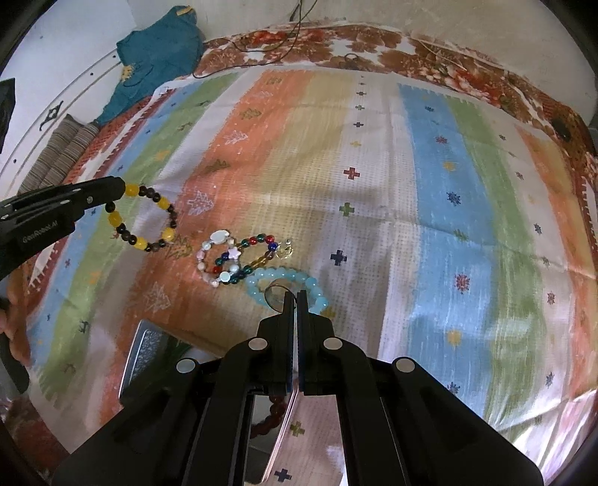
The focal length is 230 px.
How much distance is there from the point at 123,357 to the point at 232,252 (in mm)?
192

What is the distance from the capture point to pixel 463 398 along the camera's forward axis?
14.6 cm

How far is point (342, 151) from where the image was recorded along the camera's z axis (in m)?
0.294

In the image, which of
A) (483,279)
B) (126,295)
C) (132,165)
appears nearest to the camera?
(483,279)

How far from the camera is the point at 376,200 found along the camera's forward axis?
0.827 ft

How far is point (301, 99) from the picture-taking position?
1.215ft

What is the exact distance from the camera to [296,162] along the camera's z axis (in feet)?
0.961

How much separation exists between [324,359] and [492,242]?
27.7 centimetres

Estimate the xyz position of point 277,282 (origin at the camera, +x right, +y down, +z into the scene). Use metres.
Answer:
(-0.021, 0.038, 0.226)

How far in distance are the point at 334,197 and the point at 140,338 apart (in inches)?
9.81

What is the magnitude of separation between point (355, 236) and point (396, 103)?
0.309m

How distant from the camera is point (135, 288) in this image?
0.761 feet

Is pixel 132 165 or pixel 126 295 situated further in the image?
pixel 132 165

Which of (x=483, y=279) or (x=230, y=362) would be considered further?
(x=483, y=279)

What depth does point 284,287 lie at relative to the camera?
0.223 m

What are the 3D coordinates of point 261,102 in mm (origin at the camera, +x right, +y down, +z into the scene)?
(-71, -271, 377)

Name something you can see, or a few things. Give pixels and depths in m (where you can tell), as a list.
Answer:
- multicoloured bead bracelet (258, 239)
- shiny metal tray (144, 355): 0.156 m
- pale pearl-like bracelet (209, 258)
- light-blue bead bracelet (263, 276)
- thin silvery ring (275, 294)

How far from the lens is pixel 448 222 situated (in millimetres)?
232
